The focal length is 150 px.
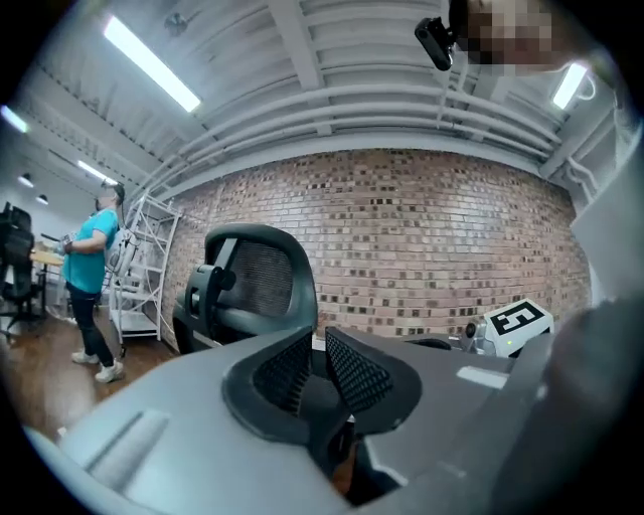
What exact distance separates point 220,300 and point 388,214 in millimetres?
1106

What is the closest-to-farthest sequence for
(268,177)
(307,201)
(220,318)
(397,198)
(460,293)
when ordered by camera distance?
(220,318)
(460,293)
(397,198)
(307,201)
(268,177)

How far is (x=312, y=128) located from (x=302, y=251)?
1744 millimetres

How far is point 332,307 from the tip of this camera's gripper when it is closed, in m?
0.924

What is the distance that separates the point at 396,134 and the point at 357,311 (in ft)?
5.505

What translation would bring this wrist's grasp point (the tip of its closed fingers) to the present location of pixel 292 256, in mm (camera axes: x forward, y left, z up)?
(147, 60, 48)

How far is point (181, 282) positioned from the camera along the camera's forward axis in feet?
4.720

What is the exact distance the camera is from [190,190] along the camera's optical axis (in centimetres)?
188.4

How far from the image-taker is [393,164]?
1.130 meters

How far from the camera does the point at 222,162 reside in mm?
1772

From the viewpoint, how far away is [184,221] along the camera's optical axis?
1704mm

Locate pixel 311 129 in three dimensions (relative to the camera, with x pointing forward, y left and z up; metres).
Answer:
(1.380, 0.119, 1.358)

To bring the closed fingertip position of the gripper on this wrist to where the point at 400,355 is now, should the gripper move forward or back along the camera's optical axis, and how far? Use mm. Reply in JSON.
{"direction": "back", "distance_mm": 44}

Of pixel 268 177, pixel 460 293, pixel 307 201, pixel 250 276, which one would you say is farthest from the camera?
pixel 268 177

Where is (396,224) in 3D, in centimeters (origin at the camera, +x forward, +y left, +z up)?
(100.6, -52.7, 20.7)

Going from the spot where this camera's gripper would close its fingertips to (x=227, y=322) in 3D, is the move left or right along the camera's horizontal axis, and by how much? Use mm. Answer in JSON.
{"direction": "left", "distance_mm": 151}

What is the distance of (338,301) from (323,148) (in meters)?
1.431

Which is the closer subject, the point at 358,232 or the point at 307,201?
the point at 358,232

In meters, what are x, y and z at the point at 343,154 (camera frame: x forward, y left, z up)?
(1.279, -0.199, 0.940)

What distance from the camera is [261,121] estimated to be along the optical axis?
1358 millimetres

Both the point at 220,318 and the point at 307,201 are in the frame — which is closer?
the point at 220,318

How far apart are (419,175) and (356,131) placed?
0.819 meters

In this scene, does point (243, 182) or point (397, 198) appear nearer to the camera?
point (397, 198)

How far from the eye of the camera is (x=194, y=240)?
152.6 centimetres

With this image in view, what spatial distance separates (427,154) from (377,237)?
0.986 m

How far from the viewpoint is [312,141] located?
4.641 feet

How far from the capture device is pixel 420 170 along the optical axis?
106.0 cm
